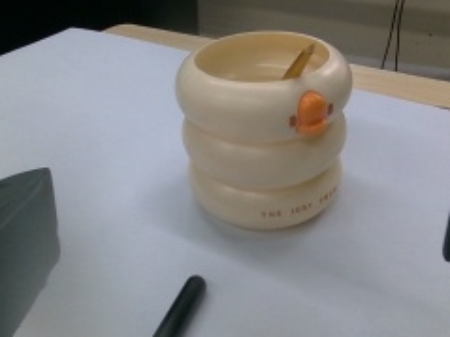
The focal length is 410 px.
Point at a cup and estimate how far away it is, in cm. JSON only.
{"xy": [266, 128], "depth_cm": 20.6}
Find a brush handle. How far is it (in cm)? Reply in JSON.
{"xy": [168, 326], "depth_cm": 19.7}
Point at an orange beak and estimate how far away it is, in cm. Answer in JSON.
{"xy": [311, 112], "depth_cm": 20.3}
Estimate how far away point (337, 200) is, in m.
0.28
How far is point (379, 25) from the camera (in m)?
1.42
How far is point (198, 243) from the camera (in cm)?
25.2
